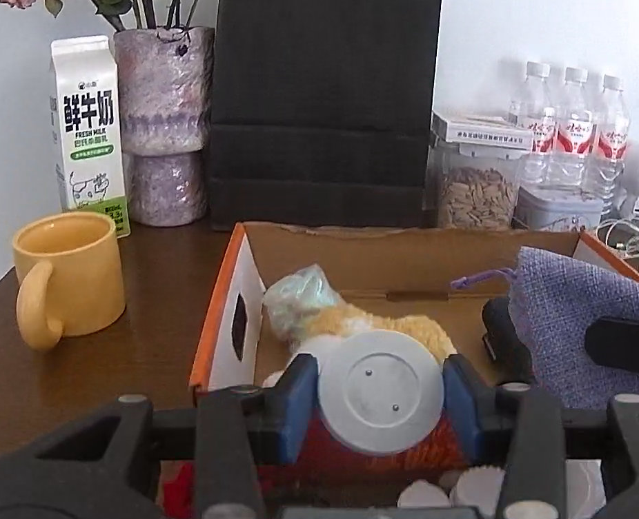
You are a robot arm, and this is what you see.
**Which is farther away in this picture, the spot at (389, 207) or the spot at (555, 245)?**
I'd go with the spot at (389, 207).

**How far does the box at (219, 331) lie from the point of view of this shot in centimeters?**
29.7 cm from the camera.

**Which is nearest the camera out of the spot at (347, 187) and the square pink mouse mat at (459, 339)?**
I'd need a view that shows the square pink mouse mat, and this one doesn't.

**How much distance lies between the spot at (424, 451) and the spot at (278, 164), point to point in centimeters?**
Looks like 40.4 cm.

